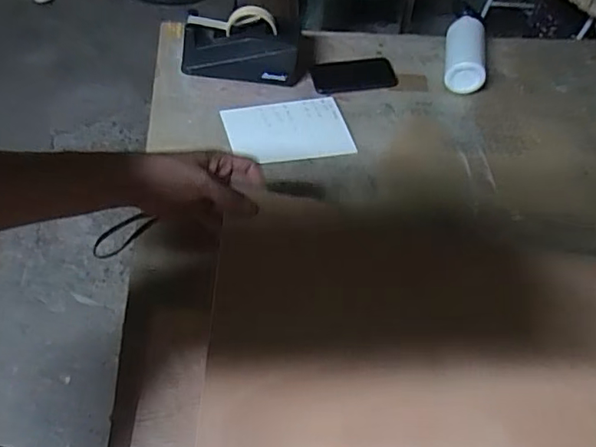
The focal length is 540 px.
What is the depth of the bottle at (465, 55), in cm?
99.6
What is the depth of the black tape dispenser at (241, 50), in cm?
93.4
